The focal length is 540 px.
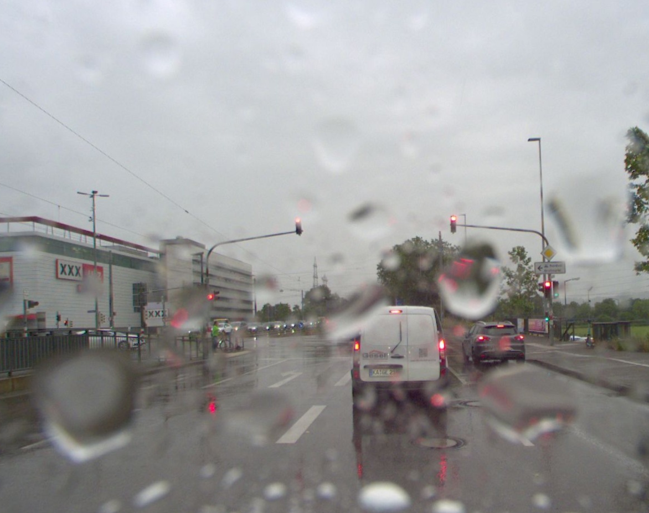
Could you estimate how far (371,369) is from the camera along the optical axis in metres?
9.34

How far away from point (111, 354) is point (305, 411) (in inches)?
370

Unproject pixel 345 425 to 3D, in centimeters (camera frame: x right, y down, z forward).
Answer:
(40, 289, 909)

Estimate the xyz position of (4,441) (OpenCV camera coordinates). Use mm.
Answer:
(-6640, 3896, 12094)

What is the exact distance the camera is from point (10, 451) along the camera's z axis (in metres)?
12.1

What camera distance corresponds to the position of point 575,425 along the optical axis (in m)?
24.0

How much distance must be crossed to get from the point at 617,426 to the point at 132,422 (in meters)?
7.19

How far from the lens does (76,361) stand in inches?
583

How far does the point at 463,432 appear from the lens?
28.7 ft

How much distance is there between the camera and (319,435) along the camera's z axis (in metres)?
9.11

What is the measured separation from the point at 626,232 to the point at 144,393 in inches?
852

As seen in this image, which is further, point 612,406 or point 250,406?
point 250,406

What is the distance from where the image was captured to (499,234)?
2627 centimetres

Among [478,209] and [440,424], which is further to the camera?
[478,209]

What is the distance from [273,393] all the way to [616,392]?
7080 millimetres

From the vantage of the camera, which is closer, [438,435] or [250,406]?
[438,435]

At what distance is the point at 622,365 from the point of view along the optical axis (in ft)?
43.5

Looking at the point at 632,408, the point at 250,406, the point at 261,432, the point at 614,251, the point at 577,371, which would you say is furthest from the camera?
the point at 614,251

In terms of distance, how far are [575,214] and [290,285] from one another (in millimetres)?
32158

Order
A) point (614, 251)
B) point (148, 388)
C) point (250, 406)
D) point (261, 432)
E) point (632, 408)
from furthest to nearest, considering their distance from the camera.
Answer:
point (614, 251) > point (148, 388) > point (250, 406) > point (632, 408) > point (261, 432)

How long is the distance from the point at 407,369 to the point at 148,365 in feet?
38.2

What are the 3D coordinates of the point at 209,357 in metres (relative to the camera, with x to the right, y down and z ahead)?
(-4.86, 4.40, 24.08)

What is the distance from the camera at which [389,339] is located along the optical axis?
9.32 m
